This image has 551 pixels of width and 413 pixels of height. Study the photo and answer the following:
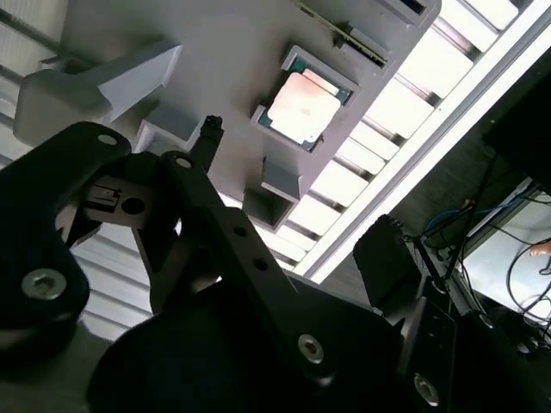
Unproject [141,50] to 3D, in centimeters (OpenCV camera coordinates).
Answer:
(-7.7, -9.0, 19.6)

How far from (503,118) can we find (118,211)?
133.6 centimetres

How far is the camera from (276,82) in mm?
253

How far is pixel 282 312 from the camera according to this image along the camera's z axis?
0.223 ft

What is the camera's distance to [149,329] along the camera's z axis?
6.1 cm

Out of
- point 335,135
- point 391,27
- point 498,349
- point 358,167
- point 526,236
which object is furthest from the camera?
point 526,236

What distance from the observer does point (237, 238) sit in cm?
8.3

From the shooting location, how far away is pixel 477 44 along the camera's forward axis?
0.796ft

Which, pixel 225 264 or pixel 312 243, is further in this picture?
pixel 312 243

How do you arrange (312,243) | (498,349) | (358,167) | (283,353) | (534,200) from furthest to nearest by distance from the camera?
(534,200), (312,243), (358,167), (498,349), (283,353)

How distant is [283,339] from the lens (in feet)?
0.204

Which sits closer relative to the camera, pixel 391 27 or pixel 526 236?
pixel 391 27

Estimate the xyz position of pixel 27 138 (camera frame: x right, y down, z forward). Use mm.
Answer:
(-96, -26, 131)

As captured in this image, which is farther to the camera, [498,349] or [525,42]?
[525,42]

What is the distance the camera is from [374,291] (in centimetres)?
12.8

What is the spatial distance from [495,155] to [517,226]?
0.262 meters

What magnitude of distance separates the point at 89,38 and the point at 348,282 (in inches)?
59.20

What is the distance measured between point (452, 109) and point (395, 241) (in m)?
0.186

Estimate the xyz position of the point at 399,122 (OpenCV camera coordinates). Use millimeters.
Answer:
(101, -66, 275)

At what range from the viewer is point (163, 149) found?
27.6 centimetres

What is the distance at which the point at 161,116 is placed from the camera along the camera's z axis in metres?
0.248

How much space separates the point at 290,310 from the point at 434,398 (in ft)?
0.104

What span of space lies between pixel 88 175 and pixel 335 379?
0.235 feet
